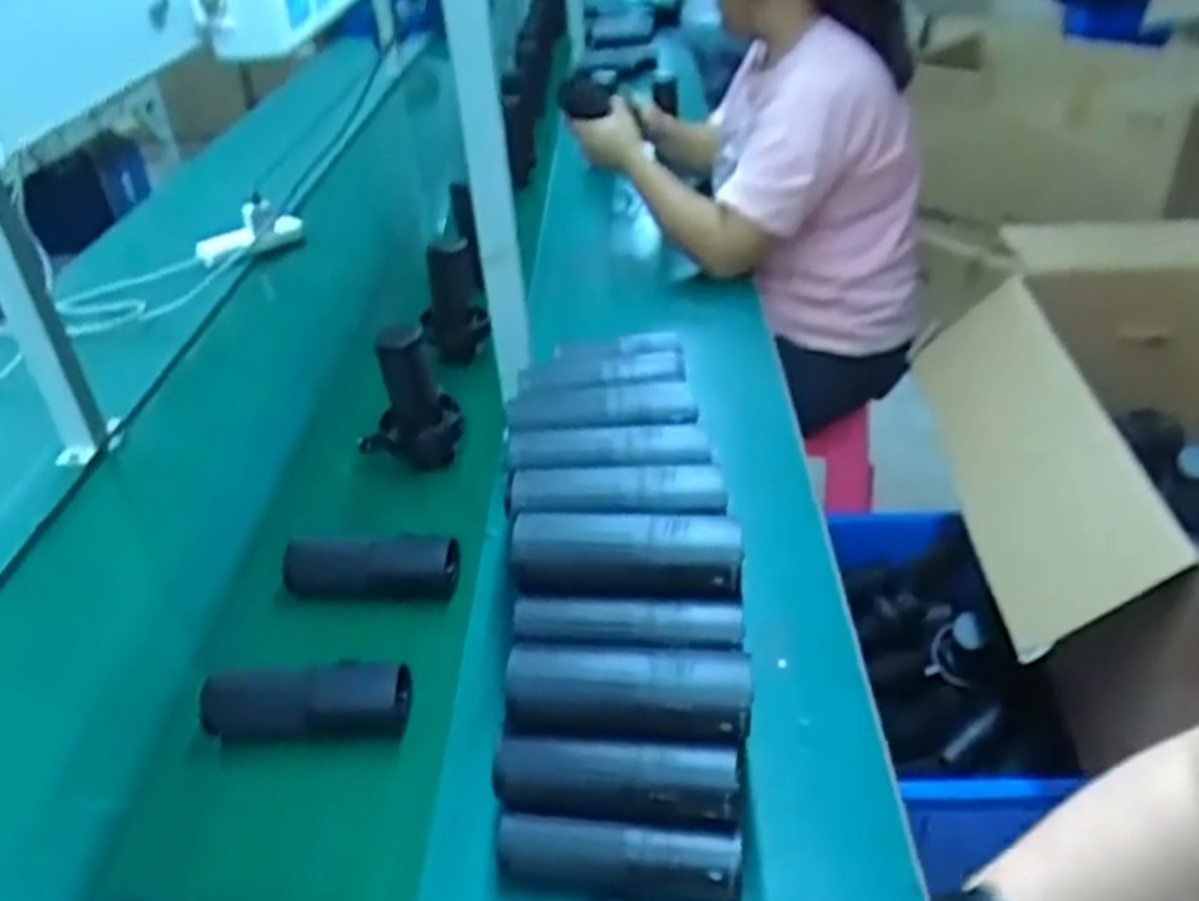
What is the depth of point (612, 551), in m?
0.674
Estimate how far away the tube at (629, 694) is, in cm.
64.7
